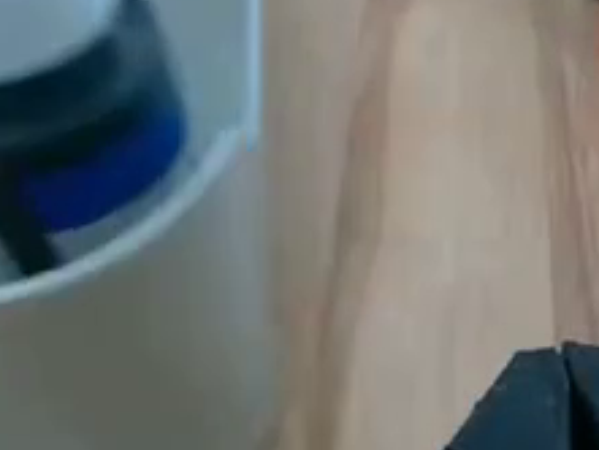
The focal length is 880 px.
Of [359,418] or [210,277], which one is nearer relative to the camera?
[210,277]

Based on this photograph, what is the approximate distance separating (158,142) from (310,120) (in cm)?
10.8

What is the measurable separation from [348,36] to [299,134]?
1.51 inches

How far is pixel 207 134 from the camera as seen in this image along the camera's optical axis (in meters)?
0.217

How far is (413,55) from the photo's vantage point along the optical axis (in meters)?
0.233

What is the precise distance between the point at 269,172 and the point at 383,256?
0.037 m

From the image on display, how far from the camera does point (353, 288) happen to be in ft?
0.615

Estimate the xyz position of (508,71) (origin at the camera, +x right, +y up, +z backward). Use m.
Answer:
(0.055, 0.040, -0.225)

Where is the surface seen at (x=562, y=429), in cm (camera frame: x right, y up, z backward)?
(2.4, -1.9, -7.8)

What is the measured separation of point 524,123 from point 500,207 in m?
0.028

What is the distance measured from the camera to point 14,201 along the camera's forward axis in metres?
0.112

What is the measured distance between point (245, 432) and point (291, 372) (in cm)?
2.7

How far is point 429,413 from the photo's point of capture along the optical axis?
6.57 inches

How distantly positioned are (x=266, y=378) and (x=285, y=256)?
1.79 inches

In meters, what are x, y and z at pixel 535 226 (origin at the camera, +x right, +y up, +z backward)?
(0.053, 0.000, -0.192)

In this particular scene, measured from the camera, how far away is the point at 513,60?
0.227m

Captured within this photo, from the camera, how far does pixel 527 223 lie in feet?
0.632

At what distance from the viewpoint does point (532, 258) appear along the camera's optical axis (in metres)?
0.186

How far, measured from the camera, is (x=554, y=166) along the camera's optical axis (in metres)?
0.202
